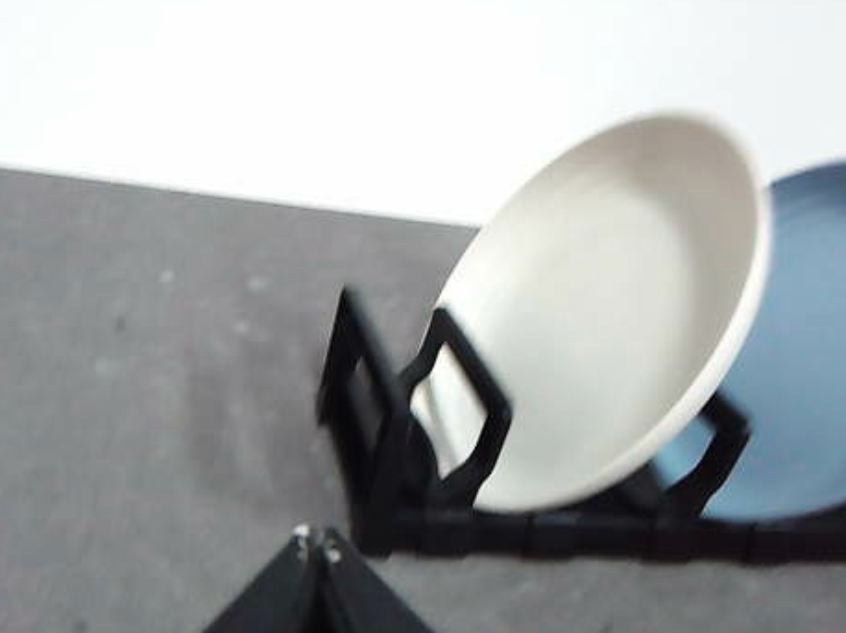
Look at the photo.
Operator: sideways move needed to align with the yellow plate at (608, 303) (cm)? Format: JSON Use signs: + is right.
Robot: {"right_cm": 13.9}
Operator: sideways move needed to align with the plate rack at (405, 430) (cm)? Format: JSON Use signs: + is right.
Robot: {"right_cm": 3.6}
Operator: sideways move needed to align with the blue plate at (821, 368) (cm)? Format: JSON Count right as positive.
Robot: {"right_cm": 24.9}
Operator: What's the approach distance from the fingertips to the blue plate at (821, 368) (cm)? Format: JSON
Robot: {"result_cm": 27.9}
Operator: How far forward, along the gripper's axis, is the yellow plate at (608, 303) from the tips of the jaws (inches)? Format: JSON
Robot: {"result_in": 10.8}
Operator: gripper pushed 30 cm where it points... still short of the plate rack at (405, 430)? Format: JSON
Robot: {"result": false}
